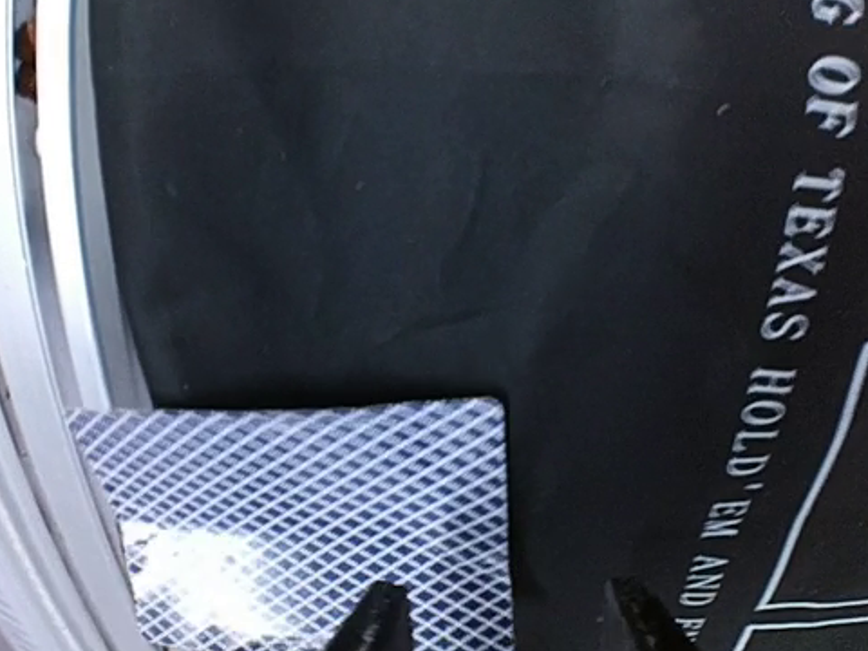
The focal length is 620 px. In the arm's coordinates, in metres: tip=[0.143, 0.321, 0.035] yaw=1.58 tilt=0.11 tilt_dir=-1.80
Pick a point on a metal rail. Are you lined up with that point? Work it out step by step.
Metal rail: at (0, 393)
Spot straight below the gripper: (515, 540)
Offset right in the image ≈ -0.143 m
Offset up in the image ≈ 0.010 m
Image right, in the arm's axes = (cos(yaw), sin(yaw)) = (cos(1.58), sin(1.58)) = (-0.009, 1.000)
Image up, in the arm's axes = (-sin(yaw), cos(yaw)) = (-1.000, -0.009)
Move = offset right × image right + offset up × image up = -0.143 × (-0.009, 1.000) + 0.010 × (-1.000, -0.009) = (-0.009, -0.143) m
Goal = tip + move = (0.143, 0.321) + (-0.009, -0.143) = (0.134, 0.178) m
Distance to move = √((-0.009)² + (-0.143)²) = 0.143 m
Lined up (within 0.02 m)? 0.143 ≥ 0.02, so no
